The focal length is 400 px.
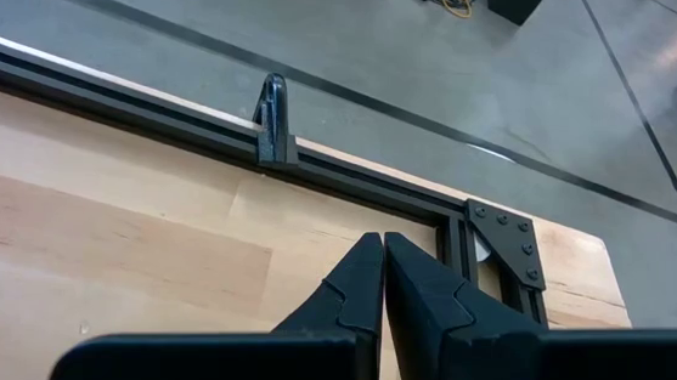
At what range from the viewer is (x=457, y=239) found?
282mm

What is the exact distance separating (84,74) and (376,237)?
0.245 meters

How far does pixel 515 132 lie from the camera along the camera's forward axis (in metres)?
1.982

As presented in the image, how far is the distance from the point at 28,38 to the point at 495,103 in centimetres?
199.4

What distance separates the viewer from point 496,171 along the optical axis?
1.761m

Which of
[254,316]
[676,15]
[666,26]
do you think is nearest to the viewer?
[254,316]

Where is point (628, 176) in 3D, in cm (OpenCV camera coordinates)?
(162.2, -7.4, 212.9)

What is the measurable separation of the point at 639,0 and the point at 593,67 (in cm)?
214.7

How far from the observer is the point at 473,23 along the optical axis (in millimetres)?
2474

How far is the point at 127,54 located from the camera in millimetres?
1419

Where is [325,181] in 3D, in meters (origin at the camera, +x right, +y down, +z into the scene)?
(-0.009, -0.006, 0.277)

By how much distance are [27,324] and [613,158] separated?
2631 mm

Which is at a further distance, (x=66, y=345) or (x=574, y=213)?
(x=574, y=213)

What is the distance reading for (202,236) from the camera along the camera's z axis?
0.238 metres

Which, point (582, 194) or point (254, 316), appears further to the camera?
point (582, 194)

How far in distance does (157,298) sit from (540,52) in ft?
9.696

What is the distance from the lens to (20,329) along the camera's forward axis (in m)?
0.185

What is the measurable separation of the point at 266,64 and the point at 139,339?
5.583 ft

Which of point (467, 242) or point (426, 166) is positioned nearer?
point (467, 242)

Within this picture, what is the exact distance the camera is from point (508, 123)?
200.8 centimetres

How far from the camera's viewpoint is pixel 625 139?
2345mm

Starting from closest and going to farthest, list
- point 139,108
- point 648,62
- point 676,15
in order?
point 139,108, point 648,62, point 676,15

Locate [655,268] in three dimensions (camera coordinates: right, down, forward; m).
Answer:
(1.475, 0.368, 1.771)
